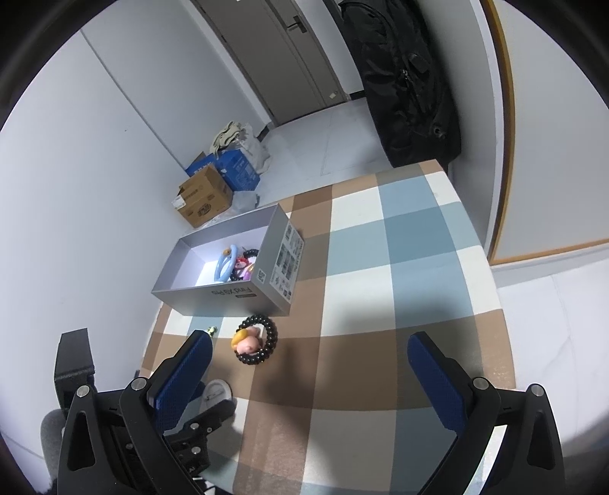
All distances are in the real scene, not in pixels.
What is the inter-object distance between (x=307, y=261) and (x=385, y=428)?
181 mm

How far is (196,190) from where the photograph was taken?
1021 millimetres

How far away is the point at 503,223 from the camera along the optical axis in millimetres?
323

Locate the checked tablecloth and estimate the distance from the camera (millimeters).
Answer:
[400,267], 197 millimeters

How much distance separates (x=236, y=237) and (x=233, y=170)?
1.129 metres

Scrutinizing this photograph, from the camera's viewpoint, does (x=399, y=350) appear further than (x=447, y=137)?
No

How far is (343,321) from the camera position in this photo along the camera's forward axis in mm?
191

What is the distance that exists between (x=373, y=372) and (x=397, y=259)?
10.3 centimetres

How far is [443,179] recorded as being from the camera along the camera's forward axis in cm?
23.3

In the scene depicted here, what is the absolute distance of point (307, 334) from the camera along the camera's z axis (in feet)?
0.650

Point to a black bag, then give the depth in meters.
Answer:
[404, 76], 0.267 meters

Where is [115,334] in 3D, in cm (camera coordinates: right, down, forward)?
(-84.3, 30.0, 71.9)

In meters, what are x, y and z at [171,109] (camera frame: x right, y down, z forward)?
(-0.908, -1.014, 1.078)

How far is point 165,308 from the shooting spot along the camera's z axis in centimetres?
32.5

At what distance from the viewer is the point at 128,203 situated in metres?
0.847

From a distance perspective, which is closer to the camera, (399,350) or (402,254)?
(399,350)

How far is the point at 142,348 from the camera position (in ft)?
2.714

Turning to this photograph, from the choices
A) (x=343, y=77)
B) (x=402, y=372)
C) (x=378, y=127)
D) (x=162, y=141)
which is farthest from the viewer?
(x=343, y=77)

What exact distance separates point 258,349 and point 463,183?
53.2 centimetres
